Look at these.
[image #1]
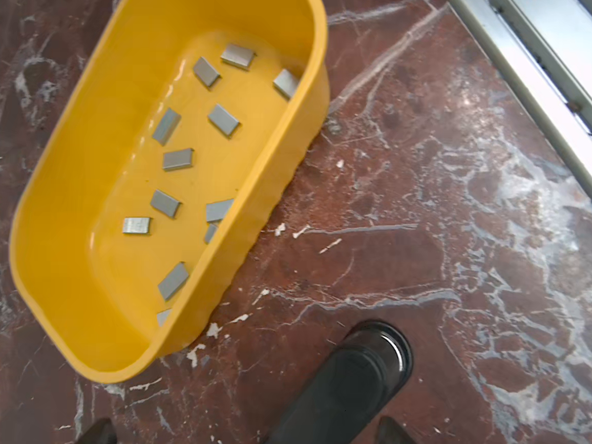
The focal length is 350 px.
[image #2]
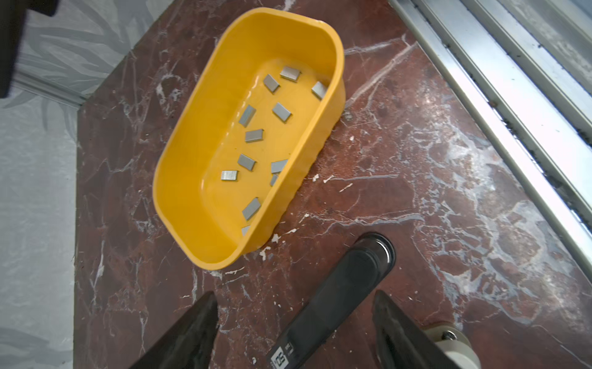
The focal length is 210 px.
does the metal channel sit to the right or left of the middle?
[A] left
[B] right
B
